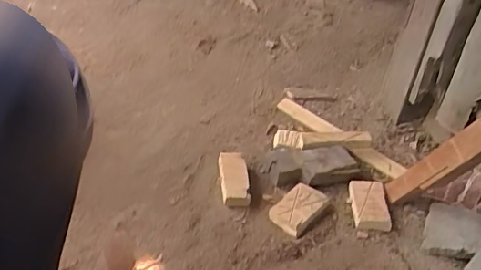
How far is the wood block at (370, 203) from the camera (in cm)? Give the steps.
Edges: (364, 180), (374, 230)
Physical span ≈ 8.3 cm
Span in pixels = √((374 - 364)² + (230 - 180)²) = 51 px
Focal length ≈ 510 px
Distance from the camera = focal length × physical span / span in pixels = 510 × 8.3 / 51 = 83.0 cm
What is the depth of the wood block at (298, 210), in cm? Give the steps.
Edges: (317, 189), (280, 227)
Physical span ≈ 8.7 cm
Span in pixels = √((317 - 280)² + (227 - 189)²) = 53 px
Distance from the camera = focal length × physical span / span in pixels = 510 × 8.7 / 53 = 83.7 cm
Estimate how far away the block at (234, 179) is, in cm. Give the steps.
Edges: (231, 152), (238, 206)
Physical span ≈ 9.2 cm
Span in pixels = √((238 - 231)² + (206 - 152)²) = 54 px
Distance from the camera = focal length × physical span / span in pixels = 510 × 9.2 / 54 = 86.9 cm
